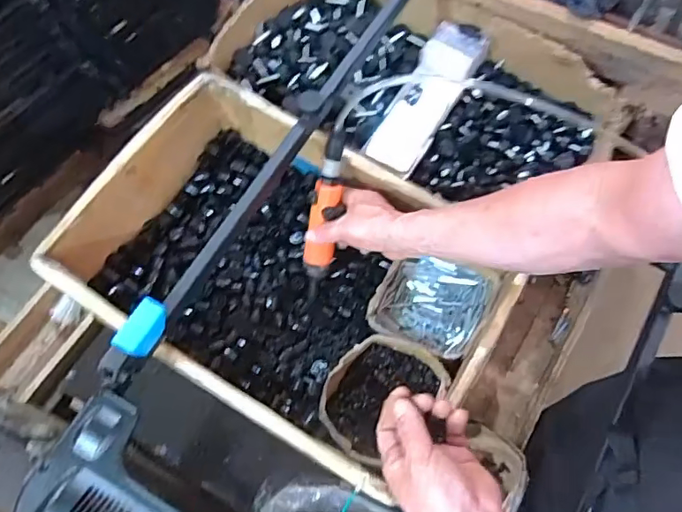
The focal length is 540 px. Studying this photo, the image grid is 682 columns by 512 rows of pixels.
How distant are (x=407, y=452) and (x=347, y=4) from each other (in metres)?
0.76

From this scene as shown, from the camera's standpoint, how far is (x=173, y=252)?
0.80 m

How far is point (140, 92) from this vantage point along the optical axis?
63.08 inches

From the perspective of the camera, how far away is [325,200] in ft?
2.30

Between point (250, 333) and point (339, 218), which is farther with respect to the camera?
point (250, 333)

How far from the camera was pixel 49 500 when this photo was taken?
1.713 ft

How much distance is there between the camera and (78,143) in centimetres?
157.8

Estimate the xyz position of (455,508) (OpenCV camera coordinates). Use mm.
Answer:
(94, 207, 435)

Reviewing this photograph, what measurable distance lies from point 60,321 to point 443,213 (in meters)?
0.62

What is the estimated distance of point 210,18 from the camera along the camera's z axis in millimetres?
1753

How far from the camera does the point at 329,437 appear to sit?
683mm

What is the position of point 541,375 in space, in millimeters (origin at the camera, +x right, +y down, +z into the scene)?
(310, 185, 815)

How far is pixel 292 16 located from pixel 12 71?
905 millimetres

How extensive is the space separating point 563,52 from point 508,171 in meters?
0.19

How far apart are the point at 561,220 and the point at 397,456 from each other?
266 mm

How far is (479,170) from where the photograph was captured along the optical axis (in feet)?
2.74

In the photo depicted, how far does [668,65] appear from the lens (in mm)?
776

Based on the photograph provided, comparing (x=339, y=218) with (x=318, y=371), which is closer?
(x=339, y=218)

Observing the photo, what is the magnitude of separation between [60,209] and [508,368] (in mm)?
1370

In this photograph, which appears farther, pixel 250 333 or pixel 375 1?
pixel 375 1

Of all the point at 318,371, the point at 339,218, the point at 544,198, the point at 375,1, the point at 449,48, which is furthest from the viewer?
the point at 375,1

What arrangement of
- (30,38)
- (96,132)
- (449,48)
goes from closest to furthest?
(449,48) < (30,38) < (96,132)

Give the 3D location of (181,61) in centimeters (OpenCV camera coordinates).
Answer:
(-46.1, -56.5, 160.5)
